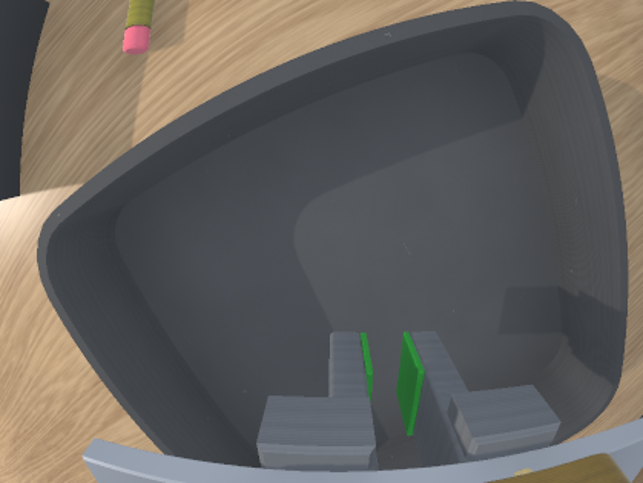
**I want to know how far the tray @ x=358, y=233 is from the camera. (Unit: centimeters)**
About 12.6 centimeters

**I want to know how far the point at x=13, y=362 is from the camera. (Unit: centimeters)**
About 14.7 centimeters

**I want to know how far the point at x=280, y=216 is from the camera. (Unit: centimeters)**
About 12.5 centimeters

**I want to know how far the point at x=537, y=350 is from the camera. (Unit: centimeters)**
About 14.1 centimeters

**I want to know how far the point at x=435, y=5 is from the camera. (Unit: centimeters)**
About 10.7 centimeters

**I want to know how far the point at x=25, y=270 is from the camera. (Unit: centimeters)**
About 13.2 centimeters

